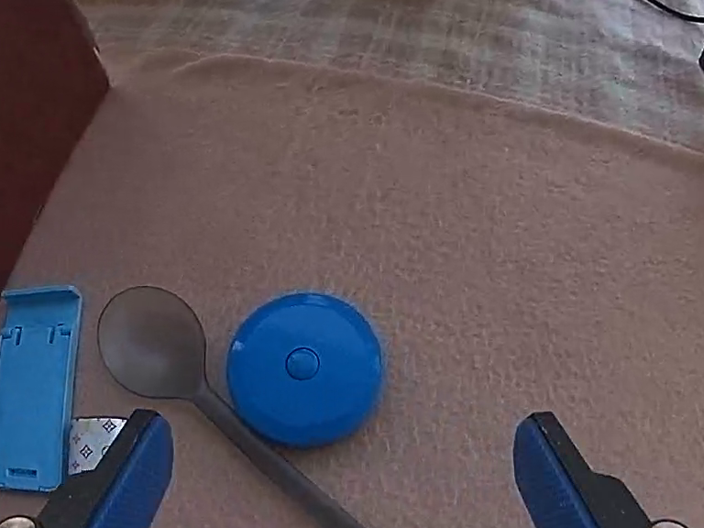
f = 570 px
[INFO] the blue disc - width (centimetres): 4.9
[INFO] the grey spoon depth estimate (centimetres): 18.8
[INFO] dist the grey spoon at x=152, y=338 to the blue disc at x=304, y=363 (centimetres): 5.6
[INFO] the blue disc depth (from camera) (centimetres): 17.5
